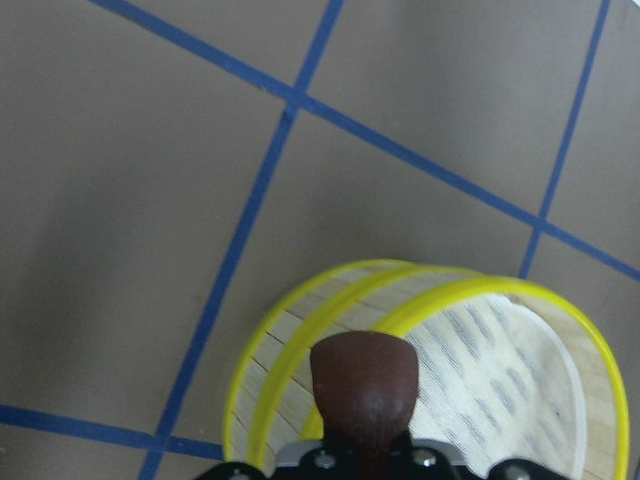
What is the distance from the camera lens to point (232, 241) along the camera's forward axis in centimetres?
31.7

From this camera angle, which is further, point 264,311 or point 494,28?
point 494,28

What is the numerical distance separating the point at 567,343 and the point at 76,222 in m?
0.300

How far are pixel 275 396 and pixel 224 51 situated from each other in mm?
209

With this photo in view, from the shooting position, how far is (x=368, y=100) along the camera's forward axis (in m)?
0.351

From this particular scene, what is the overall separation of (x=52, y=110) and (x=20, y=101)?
0.016 meters

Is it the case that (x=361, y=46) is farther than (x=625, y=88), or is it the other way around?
(x=625, y=88)

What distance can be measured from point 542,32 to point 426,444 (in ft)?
1.319

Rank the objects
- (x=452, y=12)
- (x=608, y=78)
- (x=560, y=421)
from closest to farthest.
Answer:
1. (x=560, y=421)
2. (x=452, y=12)
3. (x=608, y=78)

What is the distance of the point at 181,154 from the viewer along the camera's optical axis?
0.989 feet

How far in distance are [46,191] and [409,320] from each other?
0.209 meters

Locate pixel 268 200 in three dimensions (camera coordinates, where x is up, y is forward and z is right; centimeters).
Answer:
(2.6, 32.5, -3.4)

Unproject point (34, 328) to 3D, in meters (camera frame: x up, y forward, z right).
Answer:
(-0.049, 0.275, -0.159)

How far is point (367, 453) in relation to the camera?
0.407 ft

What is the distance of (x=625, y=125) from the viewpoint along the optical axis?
461 millimetres

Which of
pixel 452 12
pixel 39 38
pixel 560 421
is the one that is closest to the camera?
pixel 39 38

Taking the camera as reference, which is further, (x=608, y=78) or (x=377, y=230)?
(x=608, y=78)

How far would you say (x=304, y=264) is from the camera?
1.105 ft

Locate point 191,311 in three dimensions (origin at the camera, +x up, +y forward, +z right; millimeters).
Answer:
(-45, 309, -81)

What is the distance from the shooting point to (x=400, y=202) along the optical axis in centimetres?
36.6

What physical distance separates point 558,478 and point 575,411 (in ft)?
0.822

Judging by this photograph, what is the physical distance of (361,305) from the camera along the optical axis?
261 millimetres

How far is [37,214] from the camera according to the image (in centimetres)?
27.2
